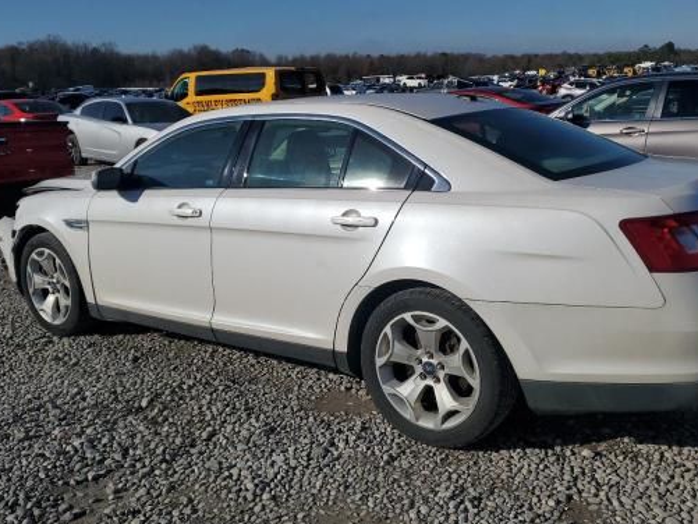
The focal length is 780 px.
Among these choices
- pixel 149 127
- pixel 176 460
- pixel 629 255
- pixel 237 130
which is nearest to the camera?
pixel 629 255

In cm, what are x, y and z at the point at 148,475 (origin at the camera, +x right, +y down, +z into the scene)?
(-85, 90, 332)

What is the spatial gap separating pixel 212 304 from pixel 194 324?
0.64 feet

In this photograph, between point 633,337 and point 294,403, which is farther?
point 294,403

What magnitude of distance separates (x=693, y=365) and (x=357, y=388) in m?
1.79

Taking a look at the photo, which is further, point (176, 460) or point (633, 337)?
point (176, 460)

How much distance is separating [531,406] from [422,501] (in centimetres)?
58

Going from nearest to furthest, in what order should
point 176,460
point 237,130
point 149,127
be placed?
point 176,460
point 237,130
point 149,127

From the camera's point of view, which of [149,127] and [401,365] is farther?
[149,127]

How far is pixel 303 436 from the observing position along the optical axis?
3615 mm

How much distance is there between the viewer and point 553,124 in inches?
162

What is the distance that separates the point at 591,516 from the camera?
287cm

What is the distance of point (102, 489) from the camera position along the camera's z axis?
3233 millimetres

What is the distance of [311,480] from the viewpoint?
323cm

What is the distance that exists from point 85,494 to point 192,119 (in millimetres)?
2221

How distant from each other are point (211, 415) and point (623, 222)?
7.08 feet

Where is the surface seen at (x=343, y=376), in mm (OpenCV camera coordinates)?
(-30, 633, 4314)

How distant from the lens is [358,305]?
3.55 meters

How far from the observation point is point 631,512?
288 centimetres

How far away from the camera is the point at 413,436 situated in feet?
11.3

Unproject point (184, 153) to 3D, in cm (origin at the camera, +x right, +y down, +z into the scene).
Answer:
(-94, -61, 449)

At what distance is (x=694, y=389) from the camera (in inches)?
114

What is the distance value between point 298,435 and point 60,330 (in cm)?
225
